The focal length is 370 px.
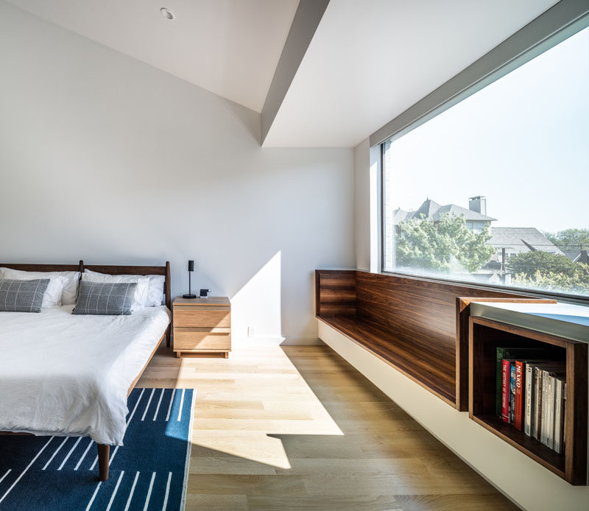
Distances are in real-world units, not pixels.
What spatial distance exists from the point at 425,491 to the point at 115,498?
1.39 m

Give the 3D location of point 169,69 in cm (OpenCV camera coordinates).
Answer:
(-137, -204, 402)

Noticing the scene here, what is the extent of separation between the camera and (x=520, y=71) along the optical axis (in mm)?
1991

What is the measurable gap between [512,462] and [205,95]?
13.8 ft

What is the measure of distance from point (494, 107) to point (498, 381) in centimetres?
156

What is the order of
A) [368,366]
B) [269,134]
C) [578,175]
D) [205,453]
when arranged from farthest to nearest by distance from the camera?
1. [269,134]
2. [368,366]
3. [205,453]
4. [578,175]

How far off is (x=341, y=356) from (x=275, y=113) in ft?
7.78

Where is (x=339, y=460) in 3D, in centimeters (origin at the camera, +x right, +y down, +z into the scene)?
(24, 108, 194)

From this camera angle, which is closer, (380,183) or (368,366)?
(368,366)

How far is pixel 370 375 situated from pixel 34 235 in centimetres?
378

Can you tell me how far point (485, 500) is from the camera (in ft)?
5.34

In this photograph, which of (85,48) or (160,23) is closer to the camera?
(160,23)

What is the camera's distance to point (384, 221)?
151 inches

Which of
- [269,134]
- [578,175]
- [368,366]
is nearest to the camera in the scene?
[578,175]

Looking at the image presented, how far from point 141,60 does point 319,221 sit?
267 cm

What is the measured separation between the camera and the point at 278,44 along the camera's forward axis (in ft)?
9.70

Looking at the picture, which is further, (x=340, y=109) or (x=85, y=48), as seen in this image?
(x=85, y=48)

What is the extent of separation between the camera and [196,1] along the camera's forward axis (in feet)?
9.18

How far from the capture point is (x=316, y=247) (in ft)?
14.1

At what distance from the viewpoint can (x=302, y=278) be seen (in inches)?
169

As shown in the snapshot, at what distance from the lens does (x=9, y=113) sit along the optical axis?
394cm

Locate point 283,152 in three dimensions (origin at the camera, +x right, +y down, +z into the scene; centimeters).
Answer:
(-13, -119, 426)

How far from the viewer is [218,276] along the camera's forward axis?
4172mm
